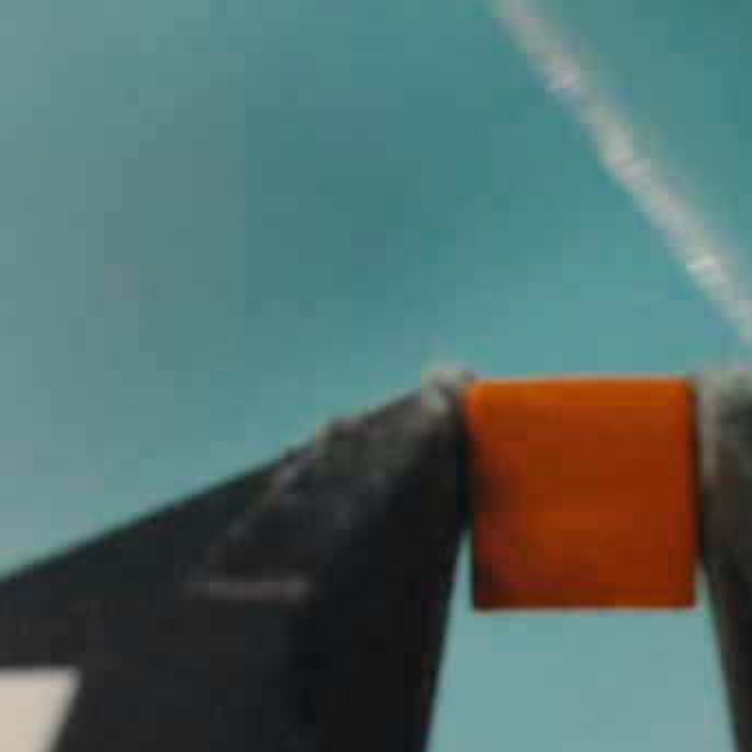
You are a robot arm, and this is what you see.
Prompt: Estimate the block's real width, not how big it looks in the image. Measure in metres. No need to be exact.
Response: 0.02

